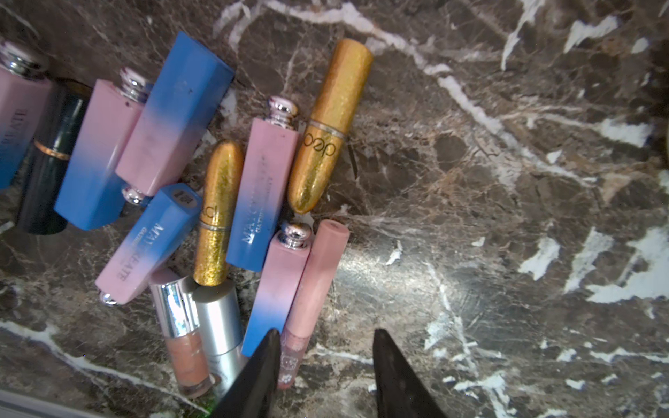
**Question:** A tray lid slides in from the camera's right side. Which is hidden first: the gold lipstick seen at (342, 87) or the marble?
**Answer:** the marble

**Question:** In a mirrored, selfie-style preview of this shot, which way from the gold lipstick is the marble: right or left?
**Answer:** left

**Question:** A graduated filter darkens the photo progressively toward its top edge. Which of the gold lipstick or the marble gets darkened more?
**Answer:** the gold lipstick

